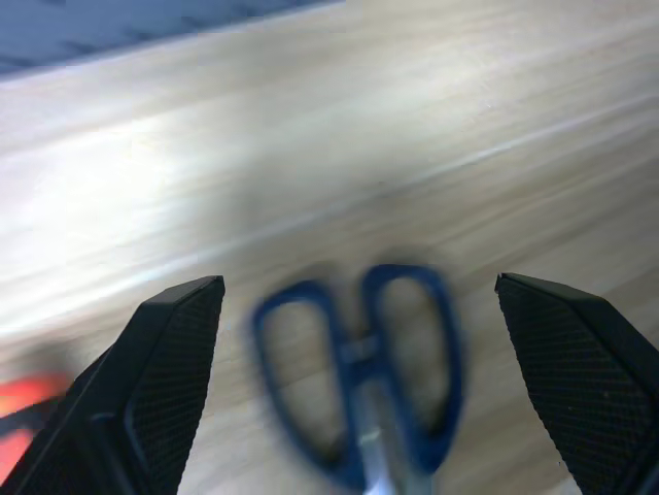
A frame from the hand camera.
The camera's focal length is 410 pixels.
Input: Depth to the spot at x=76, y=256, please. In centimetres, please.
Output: 16.5
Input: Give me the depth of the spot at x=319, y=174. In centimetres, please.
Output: 18.5
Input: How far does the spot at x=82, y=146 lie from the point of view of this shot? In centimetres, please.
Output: 17.5
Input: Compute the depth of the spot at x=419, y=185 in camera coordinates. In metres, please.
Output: 0.190
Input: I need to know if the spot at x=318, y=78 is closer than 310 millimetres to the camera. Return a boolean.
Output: true
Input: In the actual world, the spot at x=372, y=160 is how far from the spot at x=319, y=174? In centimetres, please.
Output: 2.6
